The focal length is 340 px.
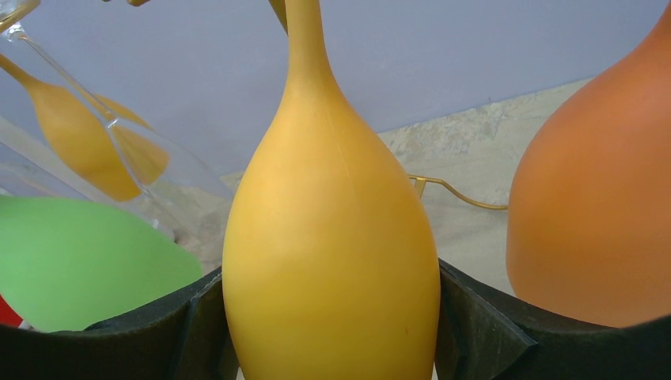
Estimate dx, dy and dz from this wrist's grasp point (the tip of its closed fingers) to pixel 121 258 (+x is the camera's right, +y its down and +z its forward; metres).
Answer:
(-0.120, 0.009, 0.040)

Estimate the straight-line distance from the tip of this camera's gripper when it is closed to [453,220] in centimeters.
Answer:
28.0

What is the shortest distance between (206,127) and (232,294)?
1.673 ft

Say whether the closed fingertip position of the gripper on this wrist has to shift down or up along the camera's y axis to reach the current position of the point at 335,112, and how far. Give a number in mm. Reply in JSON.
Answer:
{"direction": "up", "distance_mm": 48}

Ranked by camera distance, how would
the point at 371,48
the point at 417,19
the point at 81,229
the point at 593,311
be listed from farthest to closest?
the point at 371,48 → the point at 417,19 → the point at 81,229 → the point at 593,311

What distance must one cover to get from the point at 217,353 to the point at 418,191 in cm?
31.1

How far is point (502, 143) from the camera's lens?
43.6cm

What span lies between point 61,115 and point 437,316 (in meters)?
0.339

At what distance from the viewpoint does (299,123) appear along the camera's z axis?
0.090m

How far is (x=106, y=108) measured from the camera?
0.777ft

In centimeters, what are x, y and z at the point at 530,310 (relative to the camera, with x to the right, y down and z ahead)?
(4.6, 2.8, 8.3)

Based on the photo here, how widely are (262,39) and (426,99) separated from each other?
0.236 meters

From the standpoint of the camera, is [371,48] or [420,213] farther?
[371,48]

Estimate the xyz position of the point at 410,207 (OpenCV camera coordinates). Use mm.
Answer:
(19, 3, 94)

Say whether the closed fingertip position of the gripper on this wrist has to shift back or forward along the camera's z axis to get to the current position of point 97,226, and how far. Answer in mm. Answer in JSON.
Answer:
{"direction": "forward", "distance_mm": 37}

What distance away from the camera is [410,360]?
9.3 centimetres

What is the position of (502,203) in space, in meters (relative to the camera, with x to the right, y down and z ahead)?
(0.180, 0.009, 0.385)

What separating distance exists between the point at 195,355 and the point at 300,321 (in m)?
0.029

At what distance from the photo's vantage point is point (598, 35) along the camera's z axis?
411 mm

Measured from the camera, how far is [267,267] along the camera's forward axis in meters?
0.084

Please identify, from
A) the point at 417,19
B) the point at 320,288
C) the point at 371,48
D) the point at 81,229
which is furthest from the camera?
the point at 371,48

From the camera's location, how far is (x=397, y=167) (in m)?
0.098

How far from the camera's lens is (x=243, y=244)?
8.9cm

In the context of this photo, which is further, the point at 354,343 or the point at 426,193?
the point at 426,193

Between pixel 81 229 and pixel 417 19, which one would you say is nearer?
pixel 81 229

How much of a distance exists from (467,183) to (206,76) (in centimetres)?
38.0

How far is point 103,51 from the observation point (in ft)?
1.499
